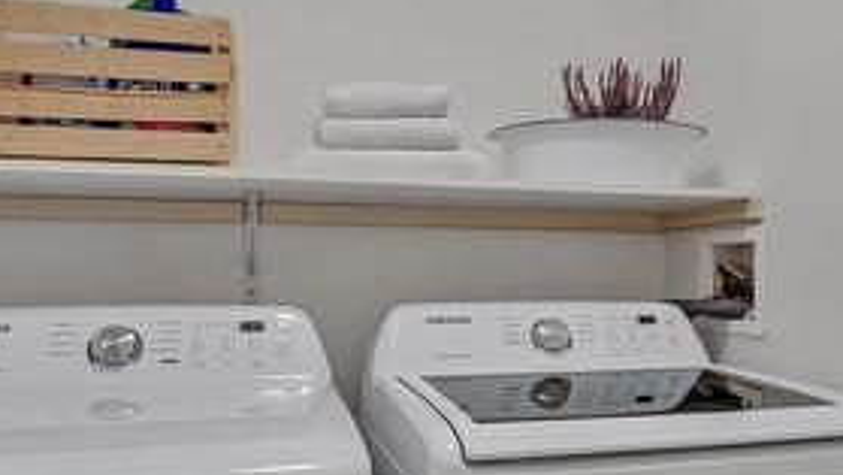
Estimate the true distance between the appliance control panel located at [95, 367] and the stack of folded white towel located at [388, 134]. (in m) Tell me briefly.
The distance is about 0.51 m.
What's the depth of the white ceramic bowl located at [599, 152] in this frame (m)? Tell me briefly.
The white ceramic bowl located at [599, 152] sits about 1.54 m away.
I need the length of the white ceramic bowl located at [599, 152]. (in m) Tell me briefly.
0.32 m end to end.
